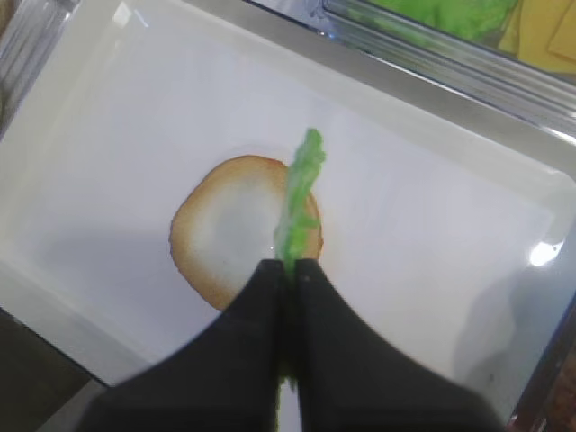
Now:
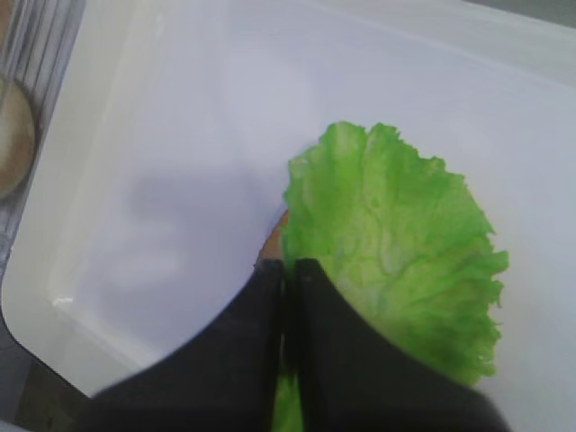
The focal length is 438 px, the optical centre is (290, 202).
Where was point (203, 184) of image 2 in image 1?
[140, 164]
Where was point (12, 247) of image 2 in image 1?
out of view
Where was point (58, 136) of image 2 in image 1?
[27, 115]
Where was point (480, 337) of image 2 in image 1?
hidden
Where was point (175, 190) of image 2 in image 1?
[116, 166]
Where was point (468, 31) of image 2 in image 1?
[326, 86]
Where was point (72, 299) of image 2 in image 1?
[12, 247]
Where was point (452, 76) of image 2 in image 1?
[315, 112]
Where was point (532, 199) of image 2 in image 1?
[352, 190]
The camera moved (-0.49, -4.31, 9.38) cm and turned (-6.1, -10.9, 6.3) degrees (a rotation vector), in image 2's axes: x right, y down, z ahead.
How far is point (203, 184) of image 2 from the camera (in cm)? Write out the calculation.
Same point in image 1: (140, 164)
Lens distortion: small
Without the rotation = (140, 164) rotated by (6.1, 10.9, -6.3) degrees = (221, 131)
Shift in y = 131 − 184 = -53 px
Pixels from centre = 131 − 202 = -71 px
Depth = (focal length × move down − pixels from centre × move ahead) / shift = (438 × (-4.31) − (-71) × 9.38) / (-53) = (-1887.78 − (-665.98)) / (-53) = -1221.8 / (-53) = 23.1 cm
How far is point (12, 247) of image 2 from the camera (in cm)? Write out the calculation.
Same point in image 1: out of view, so can't triangulate
Depth by eye ≈ 25.1 cm
